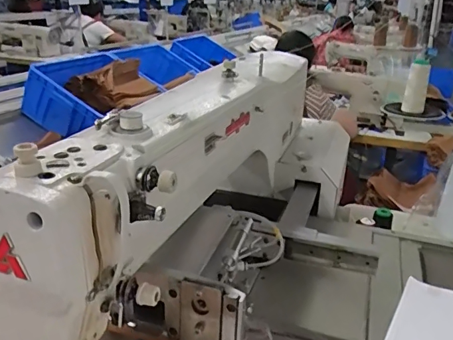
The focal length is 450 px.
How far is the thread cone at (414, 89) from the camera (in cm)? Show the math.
Opposite edges: (422, 57), (411, 113)
Physical span ≈ 11.9 cm
Span in pixels = √((422 − 411)² + (113 − 57)²) = 57 px
Depth = focal length × physical span / span in pixels = 450 × 11.9 / 57 = 93.9 cm
